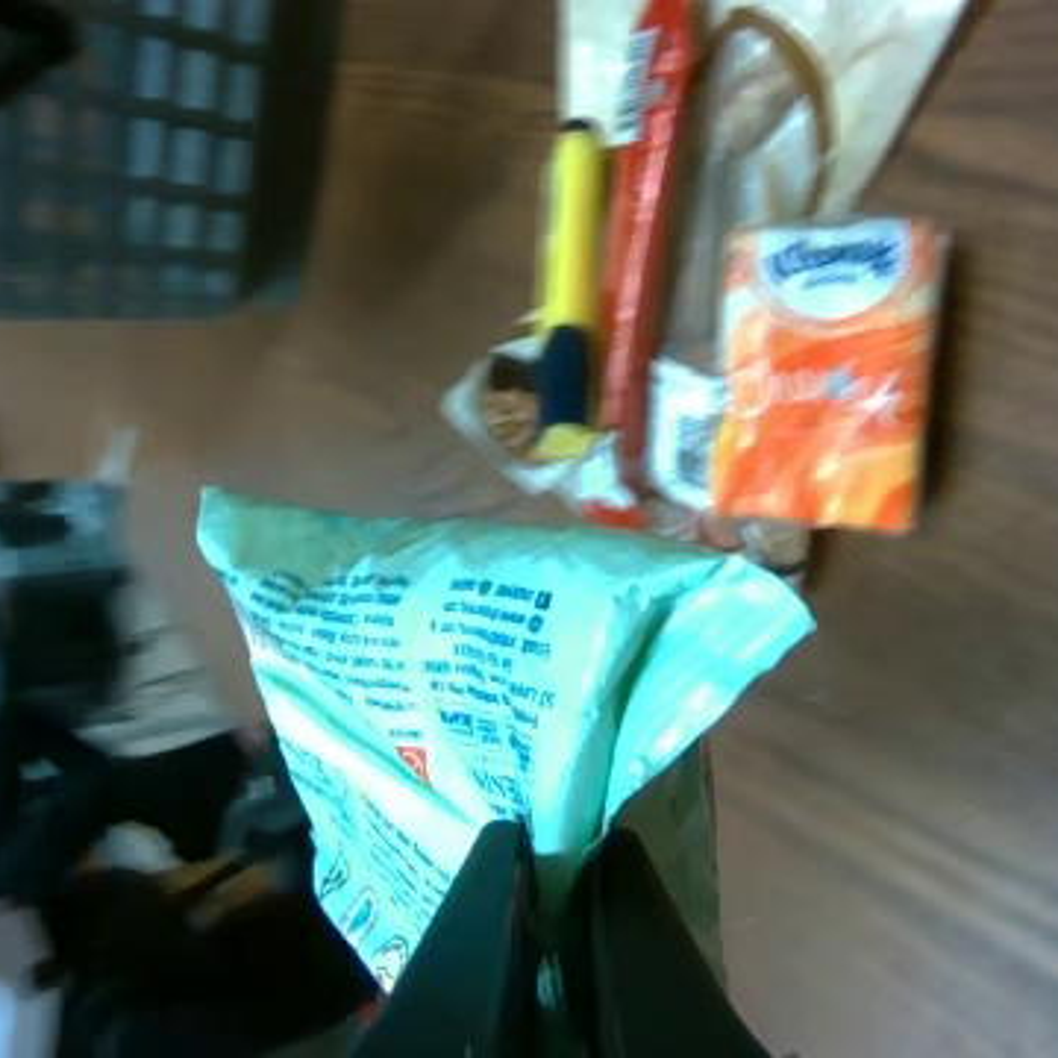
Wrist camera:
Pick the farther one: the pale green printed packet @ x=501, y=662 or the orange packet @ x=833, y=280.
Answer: The orange packet.
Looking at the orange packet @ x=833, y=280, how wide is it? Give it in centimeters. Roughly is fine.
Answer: Close to 5 centimeters.
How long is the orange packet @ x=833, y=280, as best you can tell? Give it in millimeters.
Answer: It's about 73 millimeters long.
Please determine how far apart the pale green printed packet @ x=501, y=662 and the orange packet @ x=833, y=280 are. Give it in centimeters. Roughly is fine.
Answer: Around 16 centimeters, point to point.
